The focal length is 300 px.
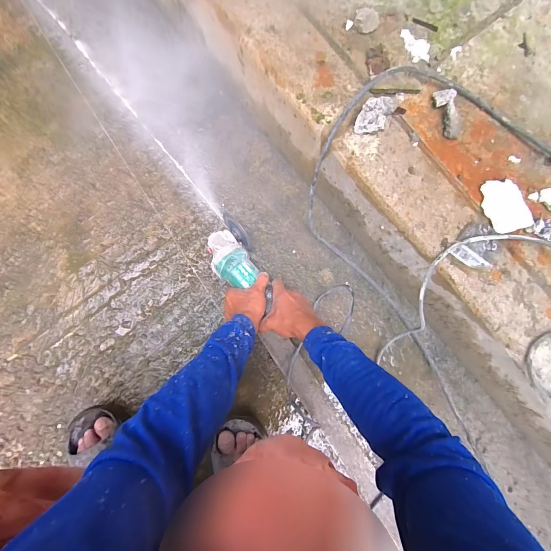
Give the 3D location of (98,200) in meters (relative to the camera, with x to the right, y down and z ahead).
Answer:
(-0.379, -0.160, 0.639)

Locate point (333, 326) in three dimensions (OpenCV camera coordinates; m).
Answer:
(0.125, 0.110, 0.648)

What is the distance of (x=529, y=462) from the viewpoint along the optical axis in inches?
25.19

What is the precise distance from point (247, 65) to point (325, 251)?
0.39 m

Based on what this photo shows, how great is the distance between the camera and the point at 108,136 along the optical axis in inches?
25.29

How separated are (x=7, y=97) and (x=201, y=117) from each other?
41.0 centimetres

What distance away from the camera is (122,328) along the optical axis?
61.1cm

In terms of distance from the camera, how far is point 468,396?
658mm

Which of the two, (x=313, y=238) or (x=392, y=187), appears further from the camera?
(x=313, y=238)

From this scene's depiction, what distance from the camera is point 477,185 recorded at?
512 mm

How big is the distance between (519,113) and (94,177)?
83.5cm

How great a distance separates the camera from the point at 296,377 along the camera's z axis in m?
0.61

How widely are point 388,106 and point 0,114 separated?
0.78 meters

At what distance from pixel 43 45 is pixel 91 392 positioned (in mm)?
743

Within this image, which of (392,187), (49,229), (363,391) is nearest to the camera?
(363,391)

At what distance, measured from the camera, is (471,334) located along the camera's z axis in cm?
55.4

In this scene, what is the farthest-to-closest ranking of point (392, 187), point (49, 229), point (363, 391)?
point (49, 229), point (392, 187), point (363, 391)

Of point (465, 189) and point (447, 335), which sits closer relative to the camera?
point (465, 189)

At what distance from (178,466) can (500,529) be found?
0.920 feet

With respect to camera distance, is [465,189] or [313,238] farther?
[313,238]

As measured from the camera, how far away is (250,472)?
10.29 inches

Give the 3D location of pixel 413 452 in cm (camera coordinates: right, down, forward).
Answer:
(14.4, 18.5, 31.2)

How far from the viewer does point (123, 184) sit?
64.9 centimetres
